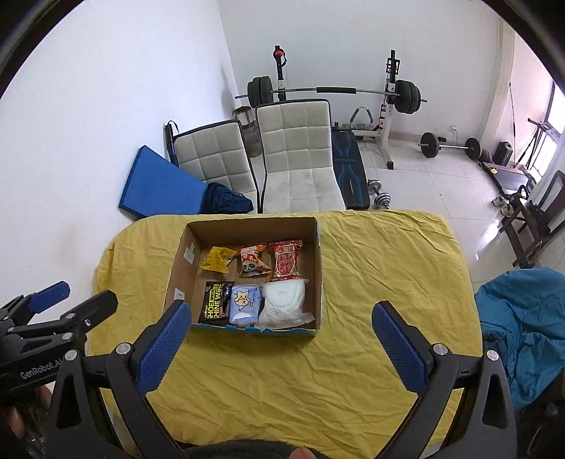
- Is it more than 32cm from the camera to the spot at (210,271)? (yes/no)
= Yes.
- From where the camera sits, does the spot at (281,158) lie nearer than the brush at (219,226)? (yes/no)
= Not in the image.
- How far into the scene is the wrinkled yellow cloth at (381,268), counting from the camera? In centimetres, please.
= 52.9
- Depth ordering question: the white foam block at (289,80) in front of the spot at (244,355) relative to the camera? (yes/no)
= Not in view.
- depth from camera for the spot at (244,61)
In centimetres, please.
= 157.6
